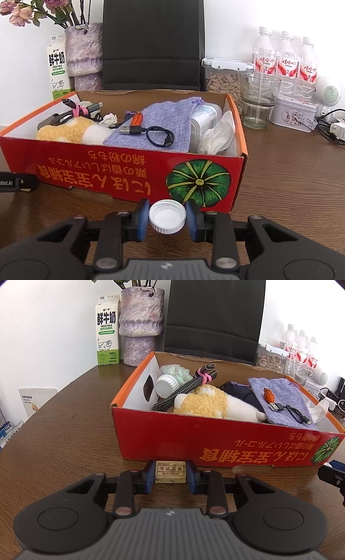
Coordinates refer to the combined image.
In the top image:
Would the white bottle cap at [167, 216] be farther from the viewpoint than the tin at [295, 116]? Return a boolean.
False

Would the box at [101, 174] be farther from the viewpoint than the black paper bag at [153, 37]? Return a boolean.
False

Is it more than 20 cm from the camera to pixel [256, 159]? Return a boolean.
True

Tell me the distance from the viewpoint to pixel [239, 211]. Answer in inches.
8

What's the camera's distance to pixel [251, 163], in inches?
11

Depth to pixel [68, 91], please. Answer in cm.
57

